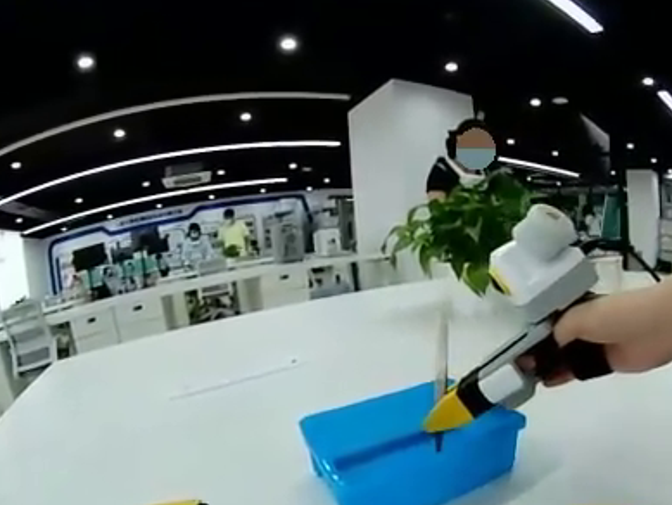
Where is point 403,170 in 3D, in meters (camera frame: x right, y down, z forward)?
(0.570, -0.742, 3.152)

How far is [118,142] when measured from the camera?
4.02 m

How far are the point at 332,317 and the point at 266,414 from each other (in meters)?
0.51

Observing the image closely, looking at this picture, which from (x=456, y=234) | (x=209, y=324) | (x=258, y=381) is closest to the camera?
(x=258, y=381)

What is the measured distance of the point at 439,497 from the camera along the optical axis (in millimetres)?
217

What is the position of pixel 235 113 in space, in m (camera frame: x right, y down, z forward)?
(-1.241, -1.717, 4.096)

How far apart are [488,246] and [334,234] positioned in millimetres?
3104

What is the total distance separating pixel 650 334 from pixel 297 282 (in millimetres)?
2786

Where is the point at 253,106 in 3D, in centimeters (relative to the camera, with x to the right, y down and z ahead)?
(-101.1, -174.5, 399.8)

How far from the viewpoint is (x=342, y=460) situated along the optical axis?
0.972 ft

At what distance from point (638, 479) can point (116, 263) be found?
595.0cm

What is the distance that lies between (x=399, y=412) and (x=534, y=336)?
164 mm

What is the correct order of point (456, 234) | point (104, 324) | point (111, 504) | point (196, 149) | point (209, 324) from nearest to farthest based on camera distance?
1. point (111, 504)
2. point (456, 234)
3. point (209, 324)
4. point (104, 324)
5. point (196, 149)

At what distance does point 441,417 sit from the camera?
250 millimetres

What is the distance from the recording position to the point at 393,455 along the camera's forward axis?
0.968 ft

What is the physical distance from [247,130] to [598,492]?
5.04 meters

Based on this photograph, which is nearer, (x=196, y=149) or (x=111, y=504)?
(x=111, y=504)

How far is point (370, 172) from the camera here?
3639 mm

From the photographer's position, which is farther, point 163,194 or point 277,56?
point 163,194

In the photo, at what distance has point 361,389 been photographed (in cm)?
46.5

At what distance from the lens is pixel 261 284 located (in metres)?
2.80

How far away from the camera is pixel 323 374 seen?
1.775 ft

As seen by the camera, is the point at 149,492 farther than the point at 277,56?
No
